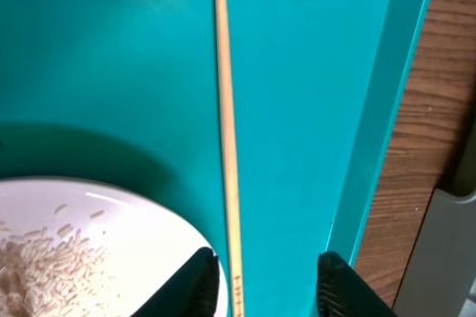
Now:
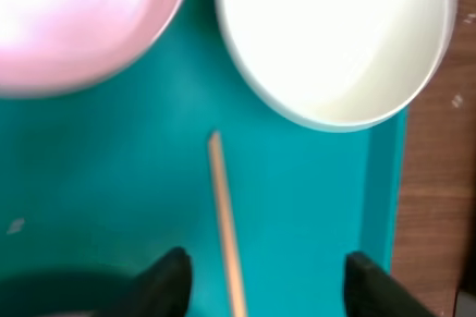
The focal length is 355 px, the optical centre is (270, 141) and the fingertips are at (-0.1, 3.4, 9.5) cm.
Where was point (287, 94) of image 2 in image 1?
out of view
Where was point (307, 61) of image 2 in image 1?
out of view
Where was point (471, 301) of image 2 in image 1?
[445, 198]
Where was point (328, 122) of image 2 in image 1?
out of view
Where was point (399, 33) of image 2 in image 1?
out of view
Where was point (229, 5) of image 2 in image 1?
out of view
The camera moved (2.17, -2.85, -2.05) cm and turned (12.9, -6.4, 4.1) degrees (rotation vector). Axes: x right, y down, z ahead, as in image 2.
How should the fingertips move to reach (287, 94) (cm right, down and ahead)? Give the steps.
Match in image 1: out of view, so can't triangulate
Depth: about 15.2 cm
Right of the camera = (x - centre x) * depth / focal length = (287 - 270) * 15.2 / 355 = 0.7 cm
Down from the camera = (y - centre y) * depth / focal length = (94 - 141) * 15.2 / 355 = -2.0 cm
From the fingertips = (right, down, depth) - fingertips = (0.7, -2.0, 15.2) - (-0.1, 3.4, 9.5) = (0.8, -5.4, 5.7) cm
If I closed now, would that point be between the fingertips? no
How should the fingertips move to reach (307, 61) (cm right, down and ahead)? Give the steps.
Match in image 1: out of view, so can't triangulate
Depth: about 20.0 cm
Right of the camera = (x - centre x) * depth / focal length = (307 - 270) * 20.0 / 355 = 2.1 cm
Down from the camera = (y - centre y) * depth / focal length = (61 - 141) * 20.0 / 355 = -4.5 cm
From the fingertips = (right, down, depth) - fingertips = (2.1, -4.5, 20.0) - (-0.1, 3.4, 9.5) = (2.2, -7.9, 10.5) cm
If I closed now, would that point be between the fingertips? no
